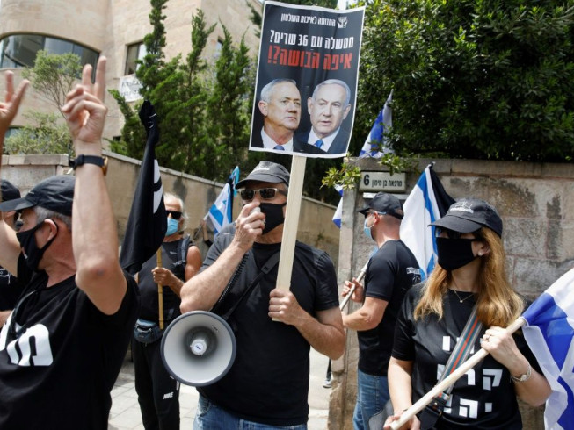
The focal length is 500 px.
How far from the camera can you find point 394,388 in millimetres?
2463

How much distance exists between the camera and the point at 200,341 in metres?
2.48

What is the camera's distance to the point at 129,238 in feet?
7.72

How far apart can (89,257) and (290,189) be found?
46.0 inches

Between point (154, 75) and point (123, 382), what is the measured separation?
826 cm

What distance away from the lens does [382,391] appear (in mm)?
3551

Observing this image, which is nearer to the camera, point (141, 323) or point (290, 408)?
point (290, 408)

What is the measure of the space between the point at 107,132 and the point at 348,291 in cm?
1914

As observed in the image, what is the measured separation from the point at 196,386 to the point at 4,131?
4.78ft

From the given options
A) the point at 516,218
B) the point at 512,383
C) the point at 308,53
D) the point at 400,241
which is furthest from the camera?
the point at 516,218

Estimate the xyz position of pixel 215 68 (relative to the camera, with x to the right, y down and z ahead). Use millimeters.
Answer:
(-2120, -4385, 14928)

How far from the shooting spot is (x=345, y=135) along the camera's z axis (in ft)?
9.06

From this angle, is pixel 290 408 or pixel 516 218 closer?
pixel 290 408

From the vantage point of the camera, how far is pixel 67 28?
2065 cm

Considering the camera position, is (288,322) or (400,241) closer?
(288,322)

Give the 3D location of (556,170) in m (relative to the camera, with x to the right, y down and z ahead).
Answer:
(2.46, -0.40, 4.56)

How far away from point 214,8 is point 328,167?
933 centimetres

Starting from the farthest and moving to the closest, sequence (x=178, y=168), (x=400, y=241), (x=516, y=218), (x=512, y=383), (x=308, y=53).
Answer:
(x=178, y=168) → (x=516, y=218) → (x=400, y=241) → (x=308, y=53) → (x=512, y=383)

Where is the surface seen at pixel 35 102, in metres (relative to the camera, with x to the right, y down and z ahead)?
(-10.51, -4.72, 20.97)

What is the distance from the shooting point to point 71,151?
13085 millimetres

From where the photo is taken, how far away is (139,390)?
165 inches

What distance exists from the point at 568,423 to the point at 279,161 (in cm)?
1128

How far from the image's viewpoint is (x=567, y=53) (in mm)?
4489
